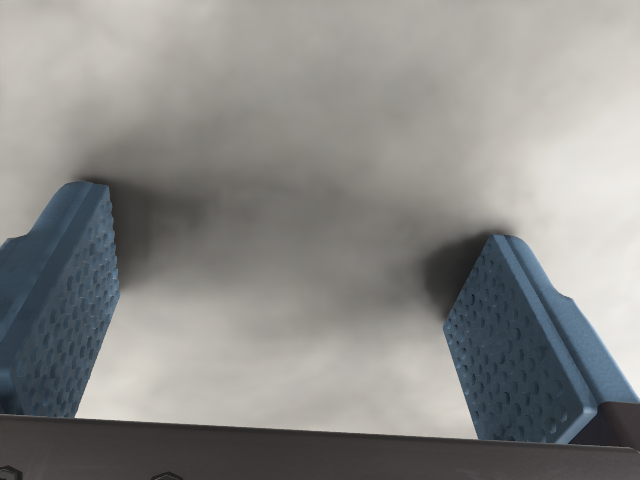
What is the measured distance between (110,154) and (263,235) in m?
0.041

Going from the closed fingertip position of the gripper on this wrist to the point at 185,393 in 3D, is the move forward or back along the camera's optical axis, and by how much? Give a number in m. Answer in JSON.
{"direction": "forward", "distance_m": 0.037}

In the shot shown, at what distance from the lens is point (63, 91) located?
0.100 meters

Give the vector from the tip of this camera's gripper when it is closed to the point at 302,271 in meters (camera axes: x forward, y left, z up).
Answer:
(0.004, -0.001, -0.002)

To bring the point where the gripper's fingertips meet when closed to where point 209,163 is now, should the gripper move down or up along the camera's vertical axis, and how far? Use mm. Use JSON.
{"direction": "up", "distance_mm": 25}

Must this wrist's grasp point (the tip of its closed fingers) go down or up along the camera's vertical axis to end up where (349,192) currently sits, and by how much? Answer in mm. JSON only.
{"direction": "up", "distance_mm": 19}

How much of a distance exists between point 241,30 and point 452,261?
8.1 centimetres

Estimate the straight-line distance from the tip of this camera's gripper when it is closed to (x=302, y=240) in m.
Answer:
0.008

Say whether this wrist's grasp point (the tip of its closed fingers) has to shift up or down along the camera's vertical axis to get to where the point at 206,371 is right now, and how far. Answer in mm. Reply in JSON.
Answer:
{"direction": "down", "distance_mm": 37}

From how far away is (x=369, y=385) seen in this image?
171 millimetres

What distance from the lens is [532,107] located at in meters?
0.107

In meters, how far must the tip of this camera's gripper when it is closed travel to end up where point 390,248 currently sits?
0.025

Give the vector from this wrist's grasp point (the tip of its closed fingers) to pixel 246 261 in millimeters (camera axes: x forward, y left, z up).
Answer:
(0, 14, 1)

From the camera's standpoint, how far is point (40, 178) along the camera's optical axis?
11.2 centimetres

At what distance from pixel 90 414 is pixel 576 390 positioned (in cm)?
15.8

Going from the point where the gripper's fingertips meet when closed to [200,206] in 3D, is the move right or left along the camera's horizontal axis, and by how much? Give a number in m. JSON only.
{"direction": "left", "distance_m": 0.024}

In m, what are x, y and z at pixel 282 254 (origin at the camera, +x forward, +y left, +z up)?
(0.131, 0.010, -0.004)

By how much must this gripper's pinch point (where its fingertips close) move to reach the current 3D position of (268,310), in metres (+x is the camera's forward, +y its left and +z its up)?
(0.013, 0.010, -0.014)

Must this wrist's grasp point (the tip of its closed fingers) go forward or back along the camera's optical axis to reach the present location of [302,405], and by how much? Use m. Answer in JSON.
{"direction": "forward", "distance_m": 0.045}

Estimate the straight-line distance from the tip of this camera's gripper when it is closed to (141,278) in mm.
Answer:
44
